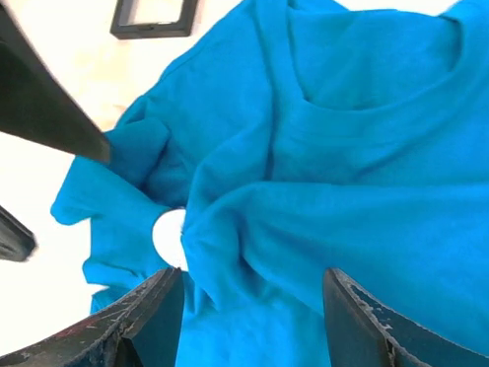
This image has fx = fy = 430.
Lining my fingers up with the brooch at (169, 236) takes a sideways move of 49 mm to the left.
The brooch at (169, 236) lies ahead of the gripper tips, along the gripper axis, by 70 mm.
